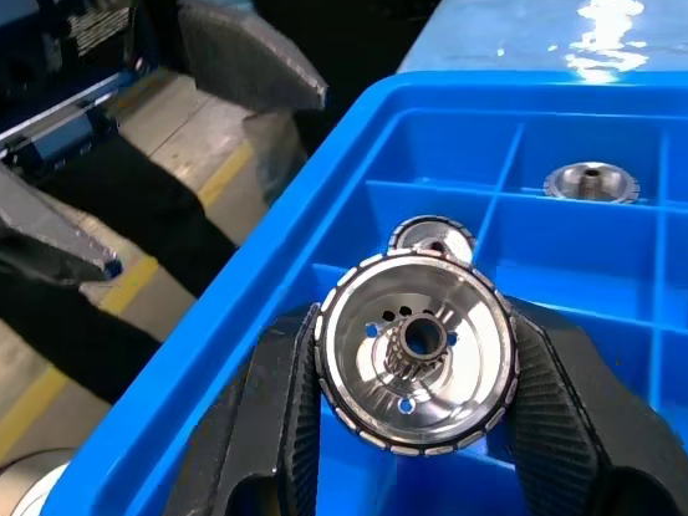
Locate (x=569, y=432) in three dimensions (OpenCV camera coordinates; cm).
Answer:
(3.0, 2.3, 6.4)

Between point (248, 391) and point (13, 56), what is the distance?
0.409 ft

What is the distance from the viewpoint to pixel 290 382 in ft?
0.233

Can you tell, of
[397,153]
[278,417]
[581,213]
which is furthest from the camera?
[397,153]

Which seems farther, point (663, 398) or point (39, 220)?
point (663, 398)

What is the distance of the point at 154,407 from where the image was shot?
0.428ft

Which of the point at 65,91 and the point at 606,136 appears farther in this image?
the point at 606,136

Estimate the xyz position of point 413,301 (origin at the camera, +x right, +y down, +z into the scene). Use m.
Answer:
(0.013, 0.008, 0.089)

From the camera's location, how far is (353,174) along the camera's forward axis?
0.209 m

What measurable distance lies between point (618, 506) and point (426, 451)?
28mm

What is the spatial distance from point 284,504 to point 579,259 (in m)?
0.160

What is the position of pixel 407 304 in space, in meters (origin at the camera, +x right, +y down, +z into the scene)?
(0.012, 0.008, 0.089)

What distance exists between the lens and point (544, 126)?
0.669 ft

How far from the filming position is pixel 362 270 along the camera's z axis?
0.286ft

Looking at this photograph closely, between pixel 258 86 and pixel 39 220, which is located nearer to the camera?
pixel 39 220

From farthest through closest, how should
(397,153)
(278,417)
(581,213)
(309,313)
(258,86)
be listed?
(397,153), (581,213), (258,86), (309,313), (278,417)

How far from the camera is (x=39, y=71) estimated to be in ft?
0.469

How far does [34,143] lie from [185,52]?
5.2 cm

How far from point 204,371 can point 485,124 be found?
155 millimetres

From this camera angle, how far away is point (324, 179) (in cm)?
19.2

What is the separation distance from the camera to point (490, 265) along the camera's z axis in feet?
0.622

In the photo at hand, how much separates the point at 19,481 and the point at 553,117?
32.4 centimetres

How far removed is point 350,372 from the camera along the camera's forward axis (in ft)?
0.278
